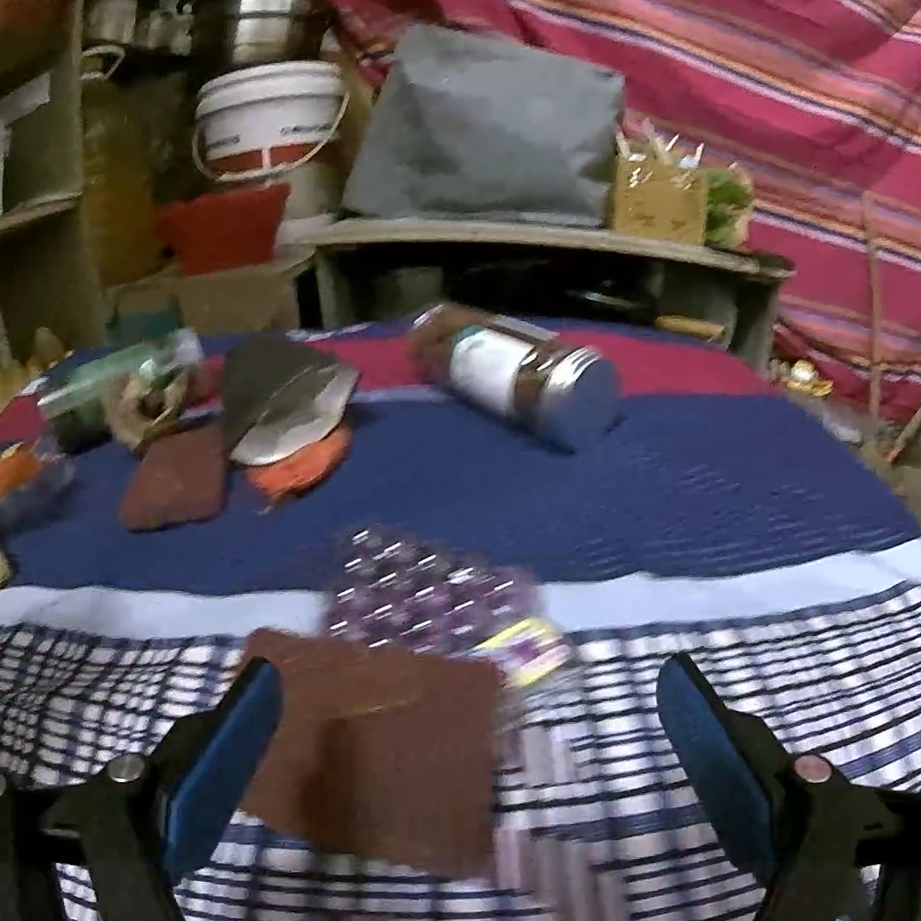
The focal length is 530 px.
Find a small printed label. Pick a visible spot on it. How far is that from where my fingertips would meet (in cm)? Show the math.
Where the fingertips would meet: pixel (471, 658), depth ≈ 12.9 cm
Small printed label: pixel (486, 359), depth ≈ 30.5 cm
Forward = object depth − fingertip depth = 30.5 − 12.9 = 17.6 cm
Right of the fingertips ≈ 1.0 cm
Down from the fingertips ≈ -12.7 cm
Distance = √(forward² + right² + down²) = √(17.6² + 1.0² + (-12.7)²) = 21.7 cm
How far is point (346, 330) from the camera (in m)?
0.441
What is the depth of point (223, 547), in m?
0.233
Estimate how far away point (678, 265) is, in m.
0.817
